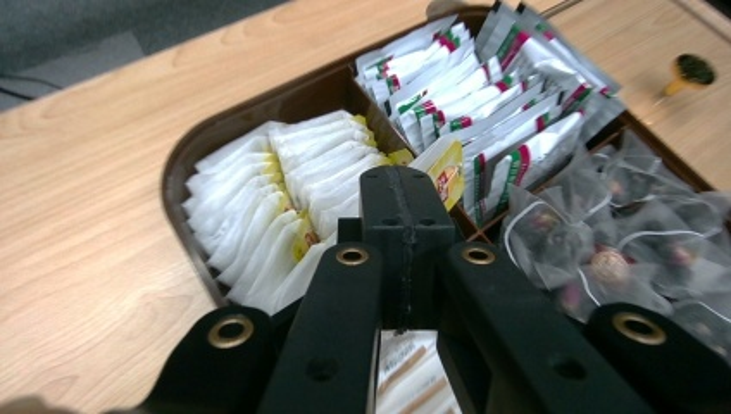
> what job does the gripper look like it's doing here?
picking packets from a tray
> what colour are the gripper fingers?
The gripper fingers are black.
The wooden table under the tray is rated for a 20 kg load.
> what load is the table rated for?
The table is rated for 20 kg.
> which is deeper the brown tray at (185,159) or the spot at pixel (121,180)
The spot at pixel (121,180).
> Please give distance of the spot at pixel (161,149) from the brown tray at (185,159). Report lengths in m. Round it.
0.08 m.
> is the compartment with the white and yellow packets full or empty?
full of packets
